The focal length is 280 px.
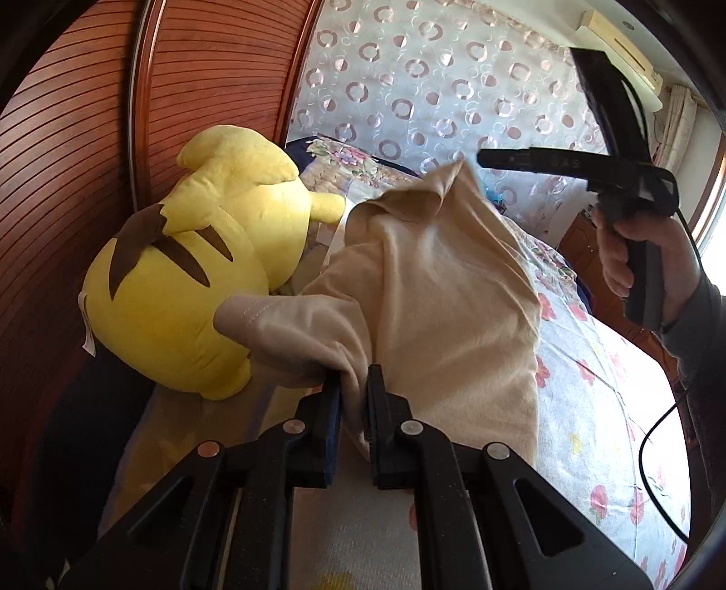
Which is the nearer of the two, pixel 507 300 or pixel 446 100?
pixel 507 300

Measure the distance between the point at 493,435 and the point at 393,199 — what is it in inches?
7.37

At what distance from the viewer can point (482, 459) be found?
6.4cm

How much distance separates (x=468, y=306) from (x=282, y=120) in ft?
3.536

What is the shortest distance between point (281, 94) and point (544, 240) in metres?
2.091

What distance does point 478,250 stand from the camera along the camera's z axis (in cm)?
20.0

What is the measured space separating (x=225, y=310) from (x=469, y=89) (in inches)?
78.23

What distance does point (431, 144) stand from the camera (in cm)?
162.2

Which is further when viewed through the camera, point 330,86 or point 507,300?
point 330,86

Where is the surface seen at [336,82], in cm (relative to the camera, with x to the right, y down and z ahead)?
(-13.8, -148.8, 143.7)

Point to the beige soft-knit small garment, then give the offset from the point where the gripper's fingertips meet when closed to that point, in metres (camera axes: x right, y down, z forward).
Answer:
(445, 291), offset (0.055, -0.044, 0.037)

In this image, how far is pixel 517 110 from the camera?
4.256 ft

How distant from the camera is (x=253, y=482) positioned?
0.053 metres

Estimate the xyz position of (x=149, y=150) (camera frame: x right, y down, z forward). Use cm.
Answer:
(-41.5, -30.9, 38.1)

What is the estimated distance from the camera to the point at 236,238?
0.326m

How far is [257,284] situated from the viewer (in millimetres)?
349

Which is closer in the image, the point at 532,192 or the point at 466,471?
the point at 466,471

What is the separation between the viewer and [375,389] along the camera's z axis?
0.097 m
